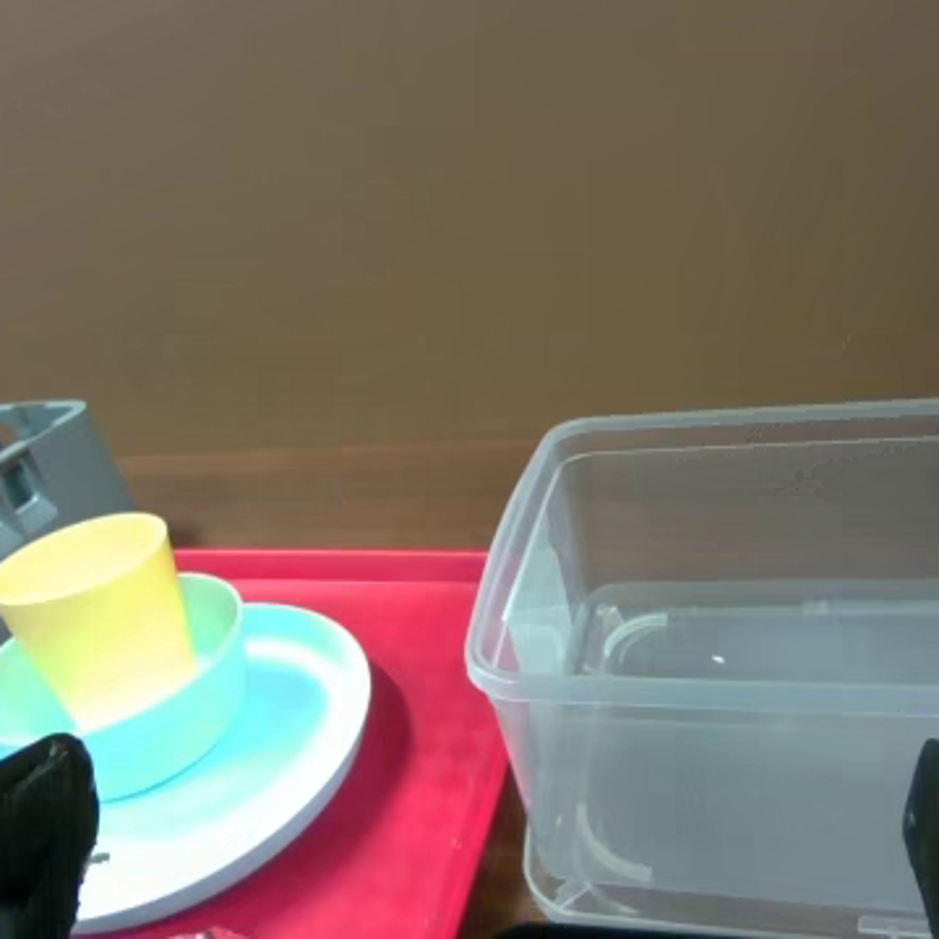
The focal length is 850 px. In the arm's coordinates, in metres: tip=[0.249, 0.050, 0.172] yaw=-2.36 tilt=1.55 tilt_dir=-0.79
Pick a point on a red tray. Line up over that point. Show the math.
Red tray: pixel (371, 875)
Where the gripper would land: below the picture
Gap right in the picture ≈ -0.073 m
Gap up in the picture ≈ 0.138 m
Picture right, in the arm's axes = (cos(yaw), sin(yaw)) = (cos(-2.36), sin(-2.36)) = (-0.710, -0.704)
Picture up, in the arm's axes = (-sin(yaw), cos(yaw)) = (0.704, -0.710)
Move = gap right · picture right + gap up · picture up = -0.073 · (-0.710, -0.704) + 0.138 · (0.704, -0.710) = (0.149, -0.047) m
Goal = tip + move = (0.249, 0.050) + (0.149, -0.047) = (0.398, 0.003) m
Distance to move = √(0.149² + (-0.047)²) = 0.156 m
Lined up before moving (within 0.02 m)? 0.156 ≥ 0.02, so no
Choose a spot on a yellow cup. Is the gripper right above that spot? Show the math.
Yellow cup: pixel (82, 590)
Where the gripper would land: below the picture
Gap right in the picture ≈ -0.181 m
Gap up in the picture ≈ 0.206 m
Picture right, in the arm's axes = (cos(yaw), sin(yaw)) = (cos(-2.36), sin(-2.36)) = (-0.710, -0.704)
Picture up, in the arm's axes = (-sin(yaw), cos(yaw)) = (0.704, -0.710)
Move = gap right · picture right + gap up · picture up = -0.181 · (-0.710, -0.704) + 0.206 · (0.704, -0.710) = (0.274, -0.019) m
Goal = tip + move = (0.249, 0.050) + (0.274, -0.019) = (0.523, 0.031) m
Distance to move = √(0.274² + (-0.019)²) = 0.275 m
Lined up (within 0.02 m)? 0.275 ≥ 0.02, so no
